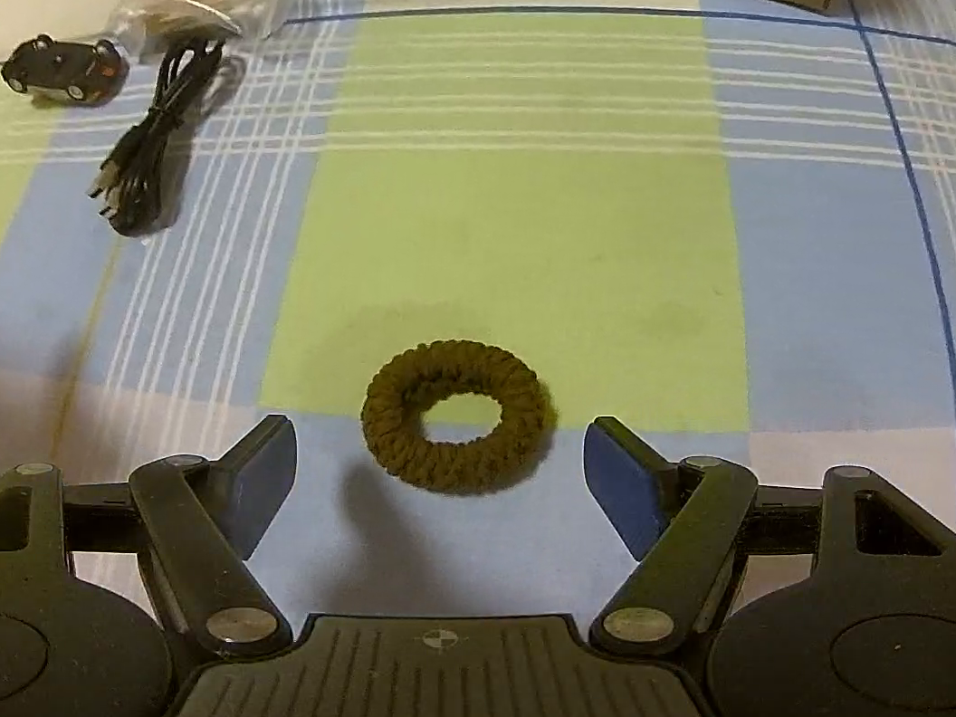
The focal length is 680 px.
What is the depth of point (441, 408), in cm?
19.6
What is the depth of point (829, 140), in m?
0.219
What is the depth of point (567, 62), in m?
0.253
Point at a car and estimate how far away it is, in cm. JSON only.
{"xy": [76, 72], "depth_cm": 28.1}
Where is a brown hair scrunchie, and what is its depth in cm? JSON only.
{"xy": [418, 378], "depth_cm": 19.3}
